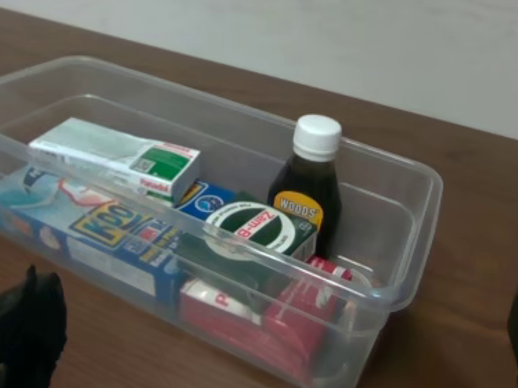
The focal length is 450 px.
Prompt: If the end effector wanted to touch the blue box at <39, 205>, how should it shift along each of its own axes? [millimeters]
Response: Left by 174 millimeters; down by 96 millimeters; forward by 195 millimeters.

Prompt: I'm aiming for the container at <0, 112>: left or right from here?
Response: Left.

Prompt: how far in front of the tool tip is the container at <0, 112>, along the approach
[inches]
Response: Roughly 9.5 inches.

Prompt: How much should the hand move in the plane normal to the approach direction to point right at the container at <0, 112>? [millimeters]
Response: Left by 216 millimeters; down by 44 millimeters.

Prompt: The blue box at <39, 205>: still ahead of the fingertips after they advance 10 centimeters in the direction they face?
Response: Yes.

